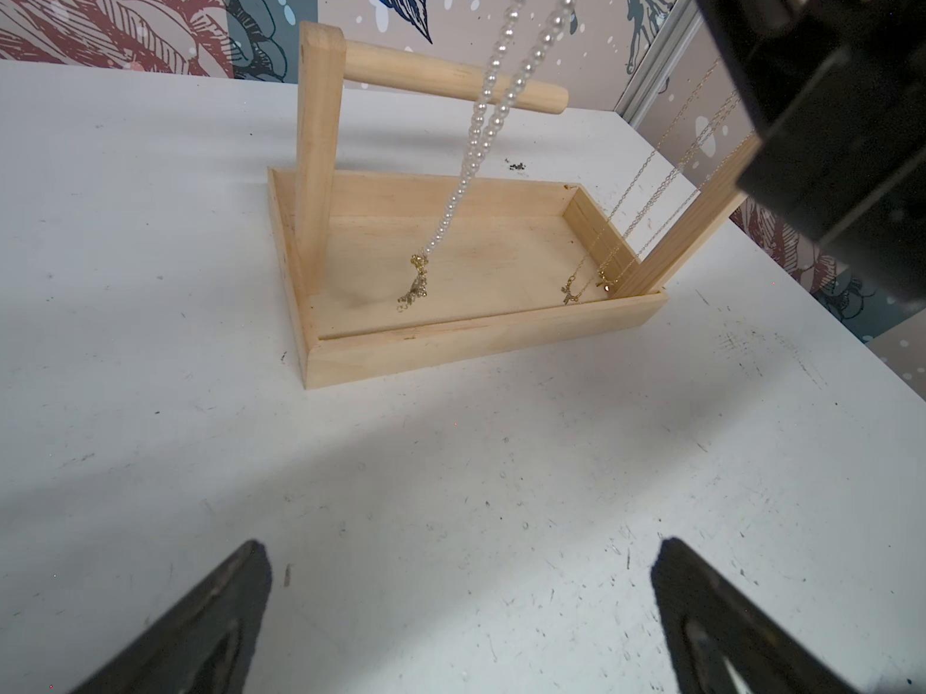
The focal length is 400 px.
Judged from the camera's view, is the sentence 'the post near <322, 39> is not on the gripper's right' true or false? true
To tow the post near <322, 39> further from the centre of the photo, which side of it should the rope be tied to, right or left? left
